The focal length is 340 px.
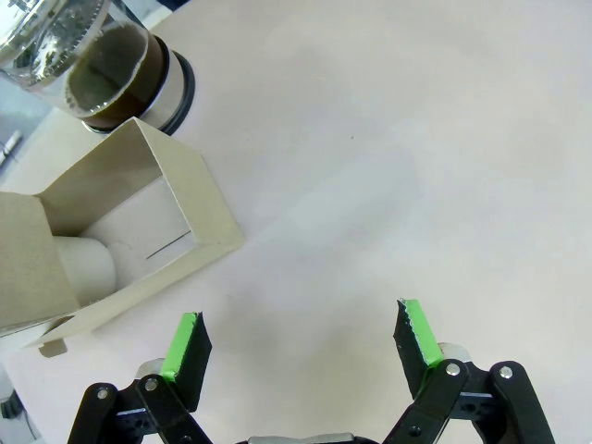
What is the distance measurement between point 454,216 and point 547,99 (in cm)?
15.2

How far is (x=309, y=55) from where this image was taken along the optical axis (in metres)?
0.259

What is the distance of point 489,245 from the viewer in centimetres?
22.6

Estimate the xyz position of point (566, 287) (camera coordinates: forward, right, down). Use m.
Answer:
(0.212, 0.226, 0.050)

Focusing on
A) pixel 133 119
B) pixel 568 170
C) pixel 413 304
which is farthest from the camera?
pixel 568 170

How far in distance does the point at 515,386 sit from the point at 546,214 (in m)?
0.208

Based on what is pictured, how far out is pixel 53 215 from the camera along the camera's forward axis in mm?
213

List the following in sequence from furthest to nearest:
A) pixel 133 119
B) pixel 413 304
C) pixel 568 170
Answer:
pixel 568 170 → pixel 133 119 → pixel 413 304

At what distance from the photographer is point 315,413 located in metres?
0.233

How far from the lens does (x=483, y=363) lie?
8.58 inches

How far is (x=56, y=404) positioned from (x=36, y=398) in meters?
0.042

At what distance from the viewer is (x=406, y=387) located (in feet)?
0.740

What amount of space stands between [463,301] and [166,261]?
0.772 ft

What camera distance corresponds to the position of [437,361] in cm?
9.5

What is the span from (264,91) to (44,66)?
6.79 inches

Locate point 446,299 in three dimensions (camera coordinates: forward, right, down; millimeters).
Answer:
(227, 111, 54)

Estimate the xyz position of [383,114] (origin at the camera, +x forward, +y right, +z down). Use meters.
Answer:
(0.246, 0.068, -0.088)

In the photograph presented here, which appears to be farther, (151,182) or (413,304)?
(151,182)

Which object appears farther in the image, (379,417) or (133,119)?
(379,417)

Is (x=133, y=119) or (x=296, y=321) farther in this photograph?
(x=296, y=321)

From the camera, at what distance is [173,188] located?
6.75 inches

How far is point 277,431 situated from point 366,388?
0.081 metres

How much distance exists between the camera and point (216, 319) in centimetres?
25.0
